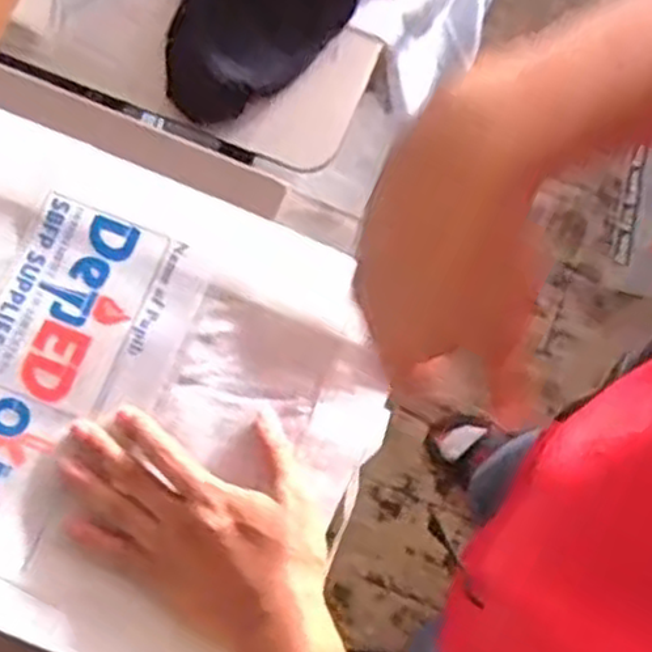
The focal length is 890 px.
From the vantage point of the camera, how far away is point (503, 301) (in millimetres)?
344

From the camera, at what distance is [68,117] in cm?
59.9

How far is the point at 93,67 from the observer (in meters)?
0.750

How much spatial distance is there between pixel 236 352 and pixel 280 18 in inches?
12.52

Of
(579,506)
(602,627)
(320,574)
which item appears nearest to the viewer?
(602,627)

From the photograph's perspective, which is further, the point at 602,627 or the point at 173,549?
the point at 173,549

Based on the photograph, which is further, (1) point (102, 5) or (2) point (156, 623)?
(1) point (102, 5)

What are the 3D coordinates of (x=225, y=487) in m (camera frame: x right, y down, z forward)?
(-0.059, 0.096, 0.524)

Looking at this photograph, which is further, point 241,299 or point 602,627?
point 241,299

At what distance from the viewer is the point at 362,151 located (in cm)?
149.9

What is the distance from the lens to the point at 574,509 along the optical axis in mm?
349

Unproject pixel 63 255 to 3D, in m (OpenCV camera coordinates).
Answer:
(-0.167, -0.044, 0.578)

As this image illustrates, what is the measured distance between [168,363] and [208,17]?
0.321 metres

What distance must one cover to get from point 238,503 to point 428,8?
498 millimetres

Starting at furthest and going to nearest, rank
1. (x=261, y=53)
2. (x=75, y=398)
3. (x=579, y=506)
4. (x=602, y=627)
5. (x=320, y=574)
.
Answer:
1. (x=261, y=53)
2. (x=75, y=398)
3. (x=320, y=574)
4. (x=579, y=506)
5. (x=602, y=627)

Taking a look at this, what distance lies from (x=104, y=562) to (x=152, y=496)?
0.051 metres

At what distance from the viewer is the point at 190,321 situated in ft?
1.858

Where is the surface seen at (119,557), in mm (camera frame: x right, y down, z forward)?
(-124, 139, 529)

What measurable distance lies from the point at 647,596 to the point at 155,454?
32.8 cm

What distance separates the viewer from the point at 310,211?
1.954 ft

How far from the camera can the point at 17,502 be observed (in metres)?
0.541

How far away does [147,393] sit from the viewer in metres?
0.558

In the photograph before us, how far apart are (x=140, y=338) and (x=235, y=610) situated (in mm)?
181
